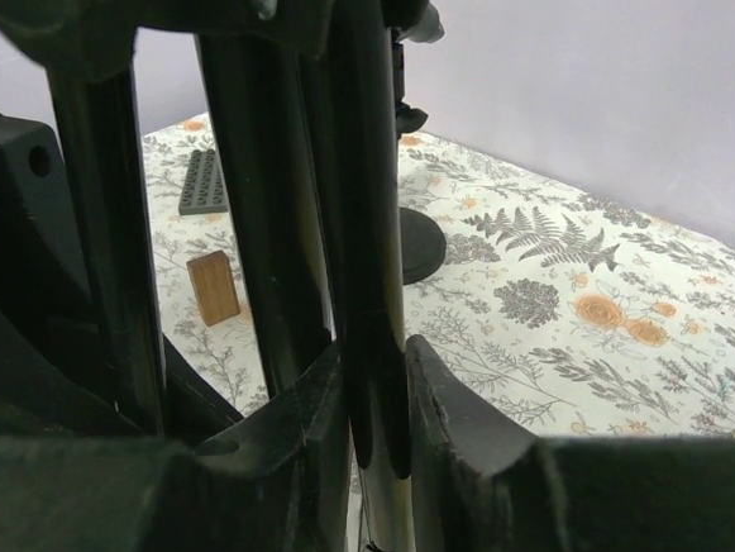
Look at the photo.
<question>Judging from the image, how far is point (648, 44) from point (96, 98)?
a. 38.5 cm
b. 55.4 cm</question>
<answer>b. 55.4 cm</answer>
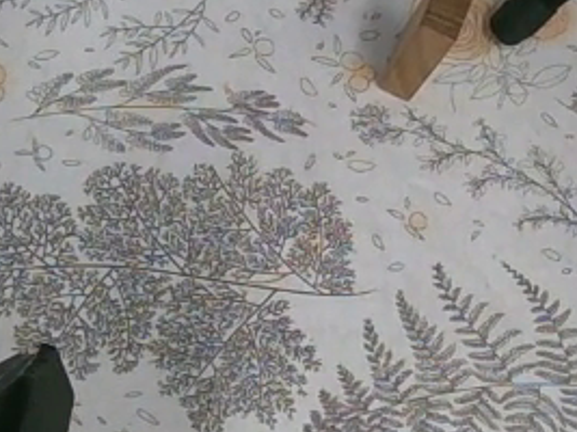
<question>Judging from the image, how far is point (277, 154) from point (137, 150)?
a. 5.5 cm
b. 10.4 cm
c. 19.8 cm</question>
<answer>a. 5.5 cm</answer>
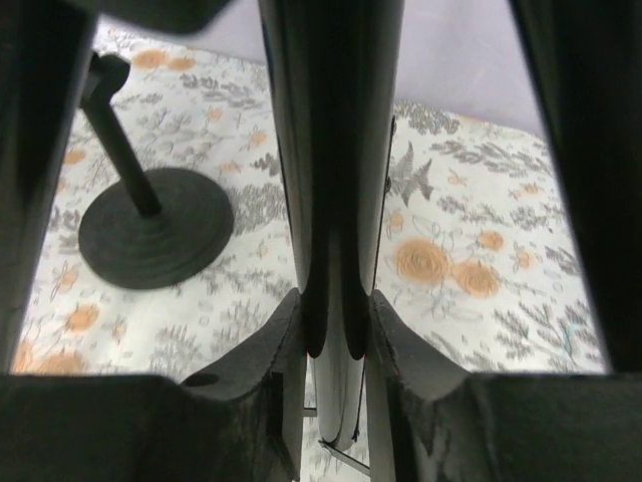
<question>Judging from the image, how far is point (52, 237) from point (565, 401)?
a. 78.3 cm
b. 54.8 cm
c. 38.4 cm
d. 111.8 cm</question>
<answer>c. 38.4 cm</answer>
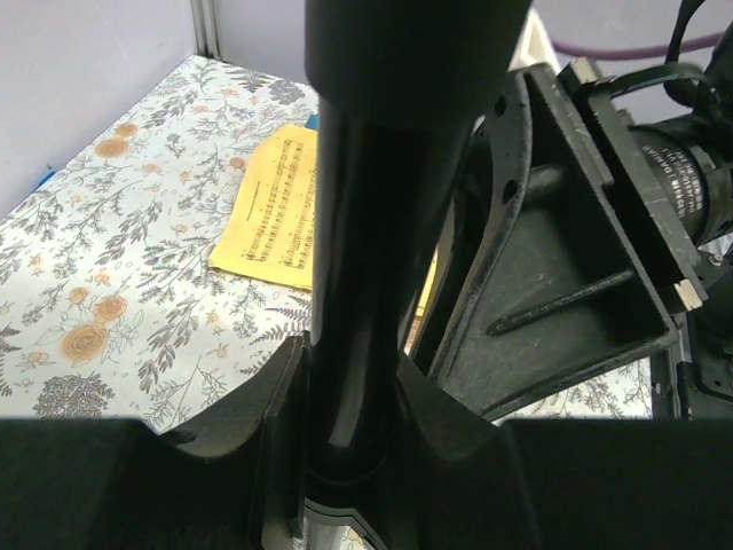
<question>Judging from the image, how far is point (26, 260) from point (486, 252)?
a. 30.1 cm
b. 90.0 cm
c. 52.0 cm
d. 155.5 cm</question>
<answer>c. 52.0 cm</answer>
